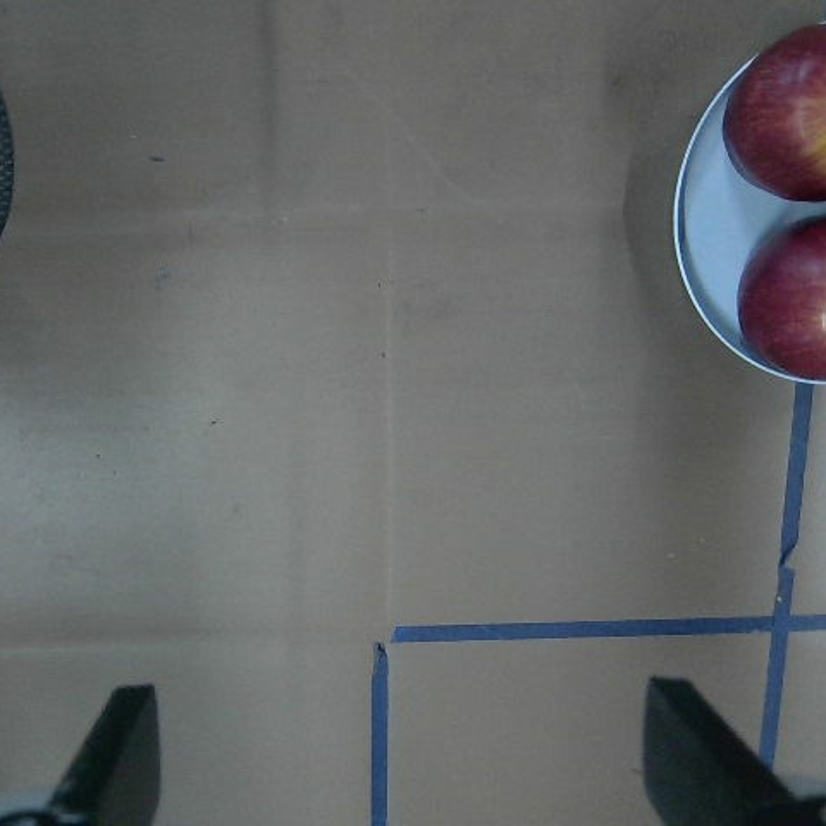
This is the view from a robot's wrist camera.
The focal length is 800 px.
> Where would you grab the apple seen at <806, 104>, its left or right side, to pull it in toward the middle of the image?
A. right
B. left
B
> Assuming x increases rightward, does the apple seen at <806, 104> have a larger x-coordinate than the image's centre pixel?
A. no
B. yes
B
